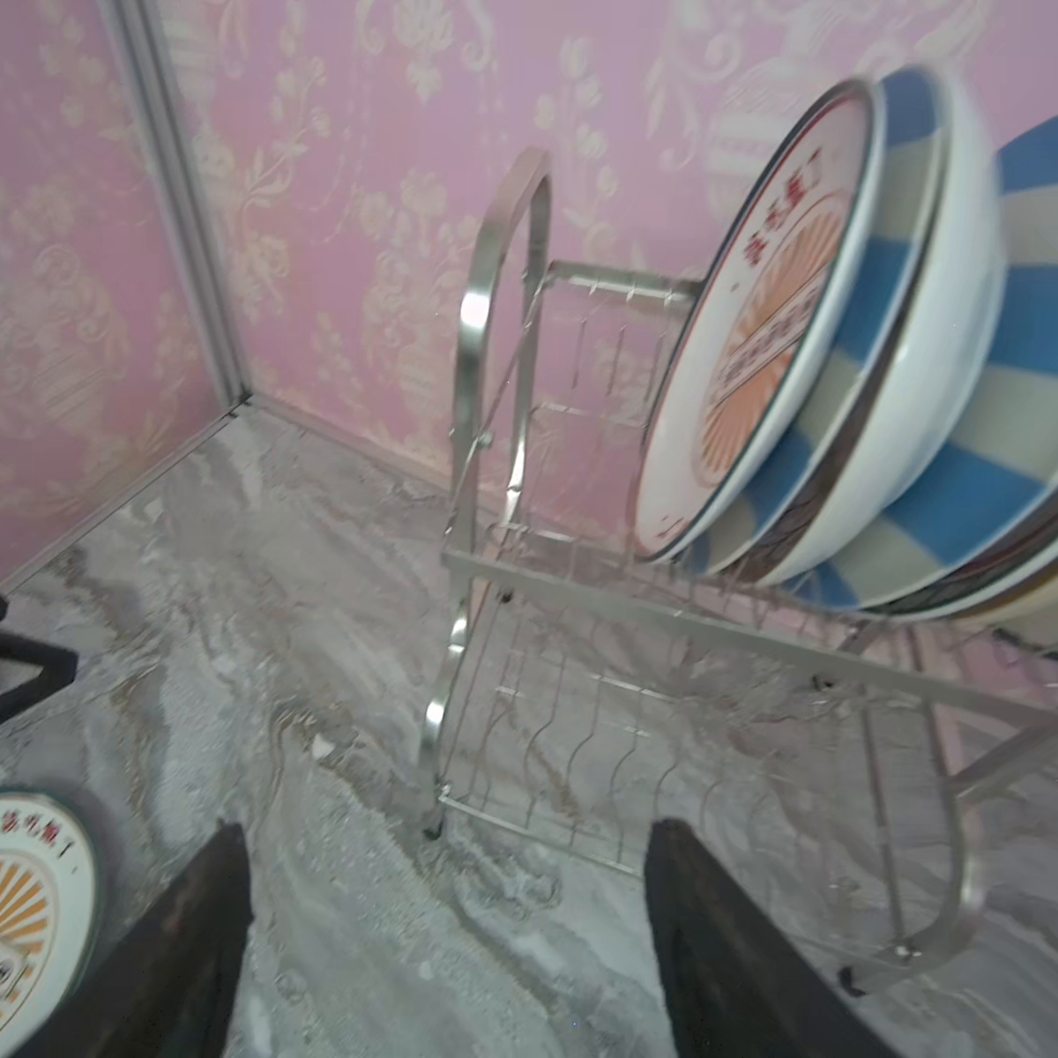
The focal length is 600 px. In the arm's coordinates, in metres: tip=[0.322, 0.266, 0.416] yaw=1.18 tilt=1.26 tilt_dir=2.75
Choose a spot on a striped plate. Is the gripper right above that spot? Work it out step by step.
Striped plate: pixel (896, 244)
Going straight down, the gripper lands: below the image
Error right in the image ≈ 0.137 m
Error up in the image ≈ 0.146 m
Image right, in the arm's axes = (cos(yaw), sin(yaw)) = (cos(1.18), sin(1.18)) = (0.381, 0.925)
Image up, in the arm's axes = (-sin(yaw), cos(yaw)) = (-0.925, 0.381)
Move = error right × image right + error up × image up = 0.137 × (0.381, 0.925) + 0.146 × (-0.925, 0.381) = (-0.083, 0.182) m
Target = tip + move = (0.322, 0.266) + (-0.083, 0.182) = (0.239, 0.448) m
Length of the move = √((-0.083)² + 0.182²) = 0.200 m
Lined up (within 0.02 m)? 0.200 ≥ 0.02, so no
